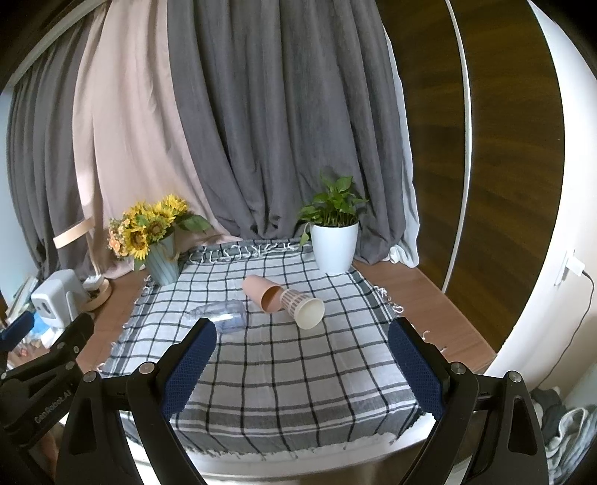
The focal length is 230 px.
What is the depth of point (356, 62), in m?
0.44
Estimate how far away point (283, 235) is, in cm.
79.4
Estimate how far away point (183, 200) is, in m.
0.68
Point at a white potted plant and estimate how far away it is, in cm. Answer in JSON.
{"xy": [332, 219], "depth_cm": 62.7}
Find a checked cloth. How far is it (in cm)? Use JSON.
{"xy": [276, 386], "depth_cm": 35.9}
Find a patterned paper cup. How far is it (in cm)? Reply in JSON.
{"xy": [305, 309], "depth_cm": 47.0}
